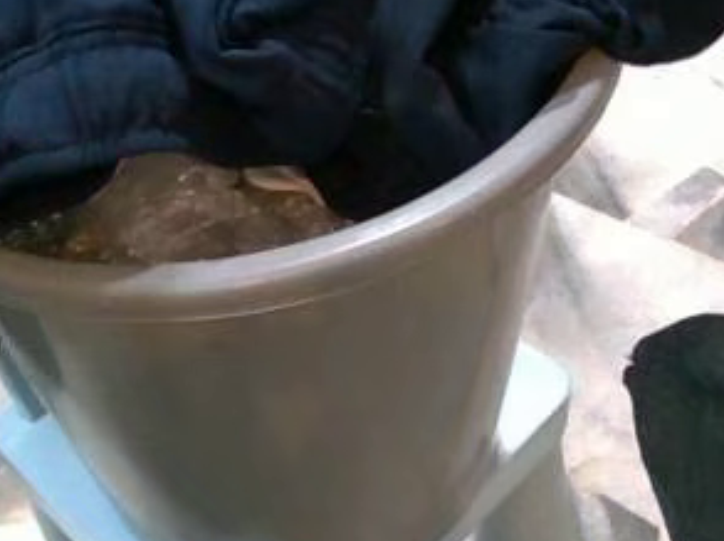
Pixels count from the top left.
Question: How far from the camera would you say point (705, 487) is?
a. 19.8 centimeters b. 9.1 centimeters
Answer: b

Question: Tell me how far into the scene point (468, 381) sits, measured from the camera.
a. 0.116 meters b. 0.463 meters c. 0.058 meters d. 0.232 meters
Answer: b

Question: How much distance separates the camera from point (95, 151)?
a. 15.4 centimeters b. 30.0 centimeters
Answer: b

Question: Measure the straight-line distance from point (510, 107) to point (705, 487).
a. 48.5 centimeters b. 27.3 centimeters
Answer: b

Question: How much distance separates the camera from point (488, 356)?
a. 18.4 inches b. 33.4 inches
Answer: a

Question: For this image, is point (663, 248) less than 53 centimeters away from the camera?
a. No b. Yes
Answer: a

